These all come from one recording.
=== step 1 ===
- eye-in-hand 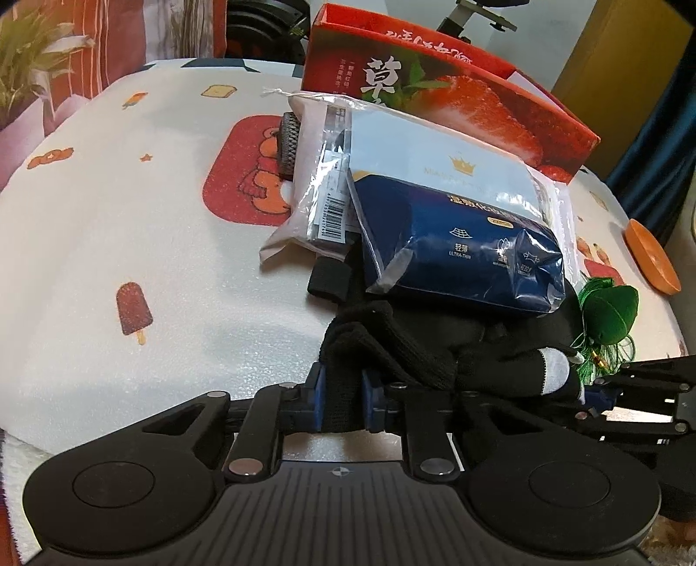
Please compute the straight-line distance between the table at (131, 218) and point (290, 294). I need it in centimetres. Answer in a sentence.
Point (290, 294) lies at a distance from the table at (131, 218) of about 13.9cm.
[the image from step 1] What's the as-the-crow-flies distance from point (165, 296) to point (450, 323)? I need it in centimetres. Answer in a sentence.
The actual distance between point (165, 296) and point (450, 323) is close to 17.2cm.
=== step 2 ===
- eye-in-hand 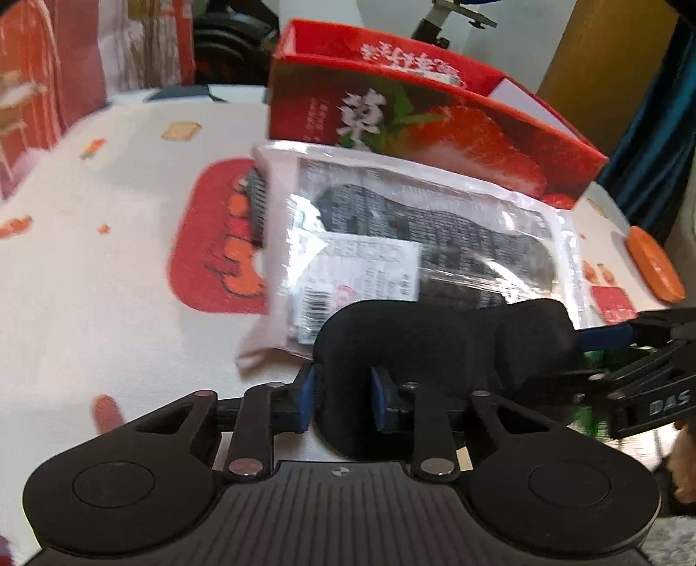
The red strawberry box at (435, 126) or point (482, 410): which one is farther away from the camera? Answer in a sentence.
Between the red strawberry box at (435, 126) and point (482, 410), the one lying at greater depth is the red strawberry box at (435, 126).
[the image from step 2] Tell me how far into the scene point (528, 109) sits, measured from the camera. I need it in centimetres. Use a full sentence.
The distance from the camera to point (528, 109) comes out to 30.8cm.
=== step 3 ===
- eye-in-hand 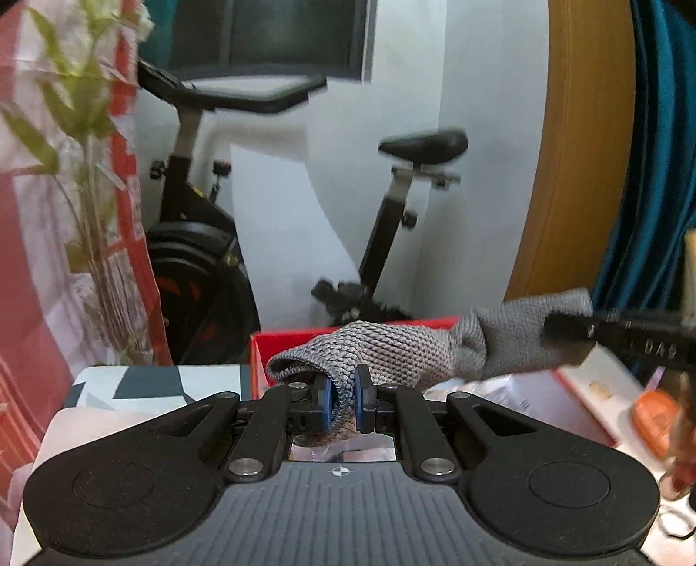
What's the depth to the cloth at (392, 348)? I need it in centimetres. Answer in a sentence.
From where the picture was taken, the cloth at (392, 348) is about 15.3cm away.
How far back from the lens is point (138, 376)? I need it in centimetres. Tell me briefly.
The z-distance from the camera to point (138, 376) is 40.0cm.
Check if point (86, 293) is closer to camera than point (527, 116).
Yes
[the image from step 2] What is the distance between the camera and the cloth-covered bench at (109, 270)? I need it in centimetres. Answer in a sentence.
Along the camera's viewing axis, the cloth-covered bench at (109, 270) is 19.3cm out.
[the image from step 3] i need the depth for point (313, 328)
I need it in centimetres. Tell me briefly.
The camera is separated from point (313, 328) by 84.0cm.
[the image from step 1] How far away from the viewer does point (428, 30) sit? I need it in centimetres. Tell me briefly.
The distance from the camera to point (428, 30) is 33.2cm.
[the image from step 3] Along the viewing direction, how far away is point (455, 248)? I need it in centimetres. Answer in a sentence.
Relative to the camera, point (455, 248) sits at a depth of 102.0cm.
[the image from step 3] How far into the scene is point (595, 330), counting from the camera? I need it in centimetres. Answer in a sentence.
As far as I can tell, point (595, 330) is 18.9cm from the camera.
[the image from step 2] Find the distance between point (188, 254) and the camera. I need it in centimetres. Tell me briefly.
Point (188, 254) sits 21.6cm from the camera.
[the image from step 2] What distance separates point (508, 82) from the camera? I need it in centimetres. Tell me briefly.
The z-distance from the camera to point (508, 82) is 33.8cm.
